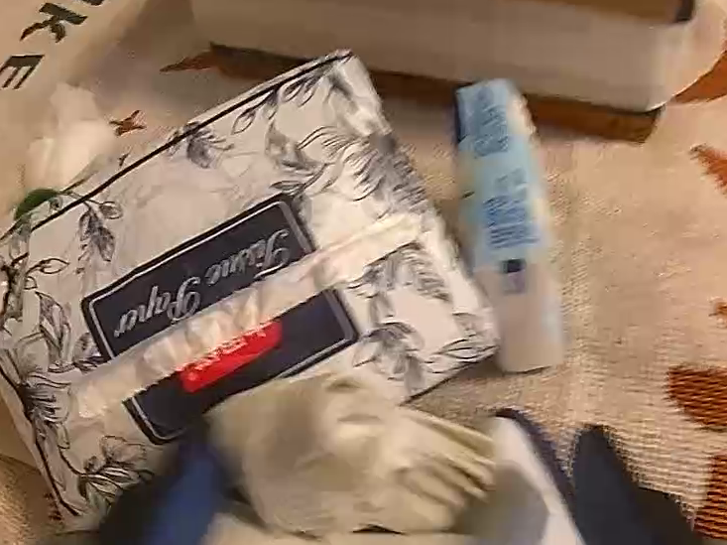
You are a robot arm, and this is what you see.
To get the small blue wipes pack near (506, 238) onto the pale glove, is the required image direction down or up? Down.
If the robot picked up the small blue wipes pack near (506, 238), would it need to carry it left or right to reach the floral tissue pack near (233, 288)? Left.
which way does the pale glove move in the image to get to the floral tissue pack near (233, 288), up or down? Up.
